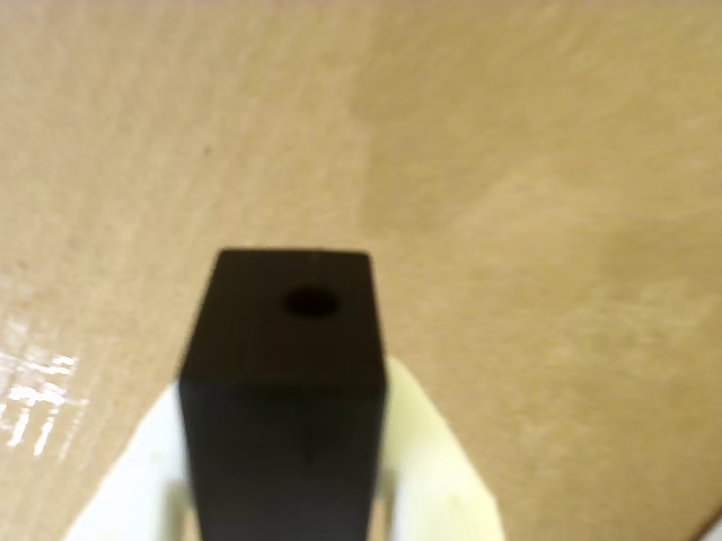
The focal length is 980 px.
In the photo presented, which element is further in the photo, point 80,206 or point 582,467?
point 582,467

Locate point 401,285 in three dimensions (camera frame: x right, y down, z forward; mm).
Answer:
(7, 6, 186)

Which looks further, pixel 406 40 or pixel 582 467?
pixel 582 467

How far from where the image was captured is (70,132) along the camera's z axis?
17.3 cm

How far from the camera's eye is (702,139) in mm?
182

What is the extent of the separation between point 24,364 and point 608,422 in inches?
4.80

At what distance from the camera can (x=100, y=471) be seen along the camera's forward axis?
7.80 inches

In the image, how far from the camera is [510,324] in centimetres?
19.4

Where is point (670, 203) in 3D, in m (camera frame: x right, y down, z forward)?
(0.059, -0.010, 0.187)

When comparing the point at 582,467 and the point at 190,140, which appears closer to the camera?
the point at 190,140

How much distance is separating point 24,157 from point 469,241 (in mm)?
83

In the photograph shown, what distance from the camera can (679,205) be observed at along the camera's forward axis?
0.187m

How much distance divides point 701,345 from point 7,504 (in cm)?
14.8

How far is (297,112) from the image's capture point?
0.569ft

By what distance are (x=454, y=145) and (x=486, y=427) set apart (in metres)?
0.065

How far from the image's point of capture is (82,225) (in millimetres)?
179

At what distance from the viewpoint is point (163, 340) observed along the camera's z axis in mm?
188
